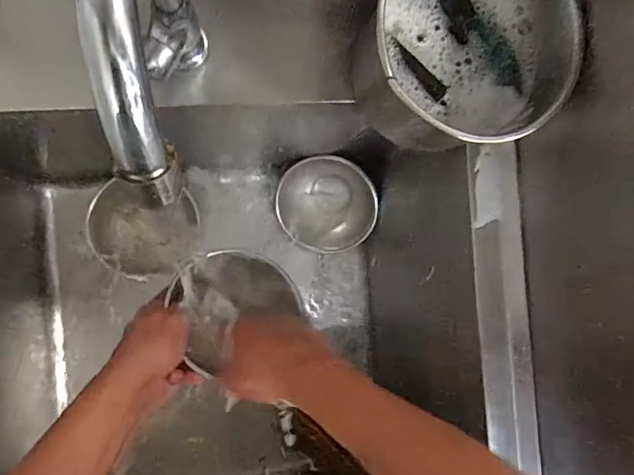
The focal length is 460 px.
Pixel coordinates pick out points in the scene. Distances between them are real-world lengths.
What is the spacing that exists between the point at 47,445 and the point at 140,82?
325 mm

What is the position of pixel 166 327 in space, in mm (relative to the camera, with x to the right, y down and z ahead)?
(-147, 89, 446)

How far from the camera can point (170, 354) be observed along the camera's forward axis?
442 millimetres

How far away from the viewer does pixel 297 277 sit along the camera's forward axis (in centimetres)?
75.8

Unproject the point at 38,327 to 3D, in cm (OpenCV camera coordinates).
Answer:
(-40.2, 13.0, 65.5)

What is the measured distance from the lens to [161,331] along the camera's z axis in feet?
1.446

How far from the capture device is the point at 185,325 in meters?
0.460

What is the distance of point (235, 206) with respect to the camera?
74.6 centimetres

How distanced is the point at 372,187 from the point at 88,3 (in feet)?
1.862

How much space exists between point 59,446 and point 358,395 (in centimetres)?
23.5

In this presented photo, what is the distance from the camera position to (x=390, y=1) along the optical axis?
361 millimetres

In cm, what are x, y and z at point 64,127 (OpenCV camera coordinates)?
(-31.7, -13.8, 56.8)

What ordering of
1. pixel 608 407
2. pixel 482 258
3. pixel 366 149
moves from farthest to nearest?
pixel 366 149
pixel 482 258
pixel 608 407

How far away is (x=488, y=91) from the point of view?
0.379m

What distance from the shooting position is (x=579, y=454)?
392 mm

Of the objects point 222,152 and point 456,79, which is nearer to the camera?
point 456,79

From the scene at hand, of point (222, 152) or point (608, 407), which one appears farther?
point (222, 152)

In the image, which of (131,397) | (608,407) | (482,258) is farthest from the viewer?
(482,258)

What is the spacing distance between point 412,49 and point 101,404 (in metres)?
0.388

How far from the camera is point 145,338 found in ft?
1.414

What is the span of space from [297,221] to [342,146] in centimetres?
15.1

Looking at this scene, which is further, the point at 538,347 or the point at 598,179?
the point at 538,347

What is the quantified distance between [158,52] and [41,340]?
0.520 m
